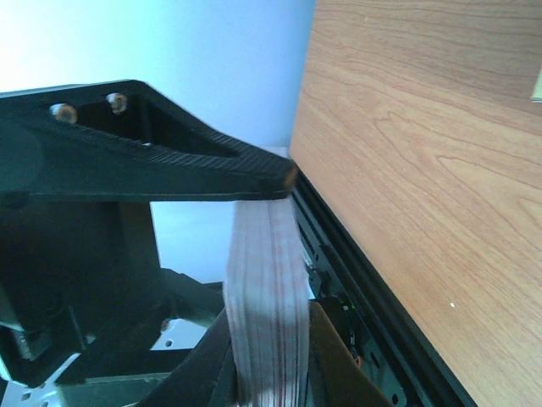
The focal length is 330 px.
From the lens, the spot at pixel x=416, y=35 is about 24.9cm away.
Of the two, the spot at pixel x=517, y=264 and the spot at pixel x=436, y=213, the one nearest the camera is the spot at pixel x=517, y=264.
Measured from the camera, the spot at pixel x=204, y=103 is 50.2cm away.
